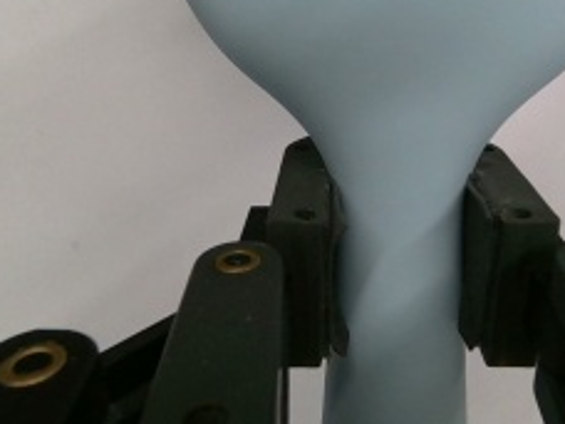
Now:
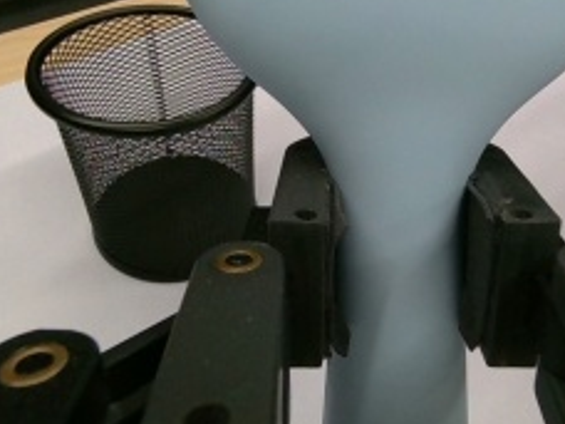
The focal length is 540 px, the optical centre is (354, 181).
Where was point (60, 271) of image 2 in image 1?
[176, 26]
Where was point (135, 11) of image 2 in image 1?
out of view
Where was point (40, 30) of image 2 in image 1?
out of view
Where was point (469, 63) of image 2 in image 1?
moved
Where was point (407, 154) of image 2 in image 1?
moved
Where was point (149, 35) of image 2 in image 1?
out of view
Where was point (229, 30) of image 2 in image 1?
on the gripper
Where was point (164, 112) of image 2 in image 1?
out of view
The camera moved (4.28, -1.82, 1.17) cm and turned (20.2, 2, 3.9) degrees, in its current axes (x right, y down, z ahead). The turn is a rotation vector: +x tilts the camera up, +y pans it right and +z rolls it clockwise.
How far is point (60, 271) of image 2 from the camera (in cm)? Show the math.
Same point in image 1: (176, 26)
Lens distortion: small
Corrected for the turn = (176, 26) rotated by (-20.2, -2, -3.9) degrees = (157, 232)
Parallax in x = 157 - 60 = 97 px
Pixels from centre = 157 - 354 = -197 px
Depth = (focal length · move right - pixels from centre · move ahead) / parallax = (540 · 4.28 - (-197) · 1.17) / 97 = (2311.2 - (-230.49)) / 97 = 2541.69 / 97 = 26.2 cm
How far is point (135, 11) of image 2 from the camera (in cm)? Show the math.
Same point in image 1: out of view, so can't triangulate
Depth ≈ 24.4 cm
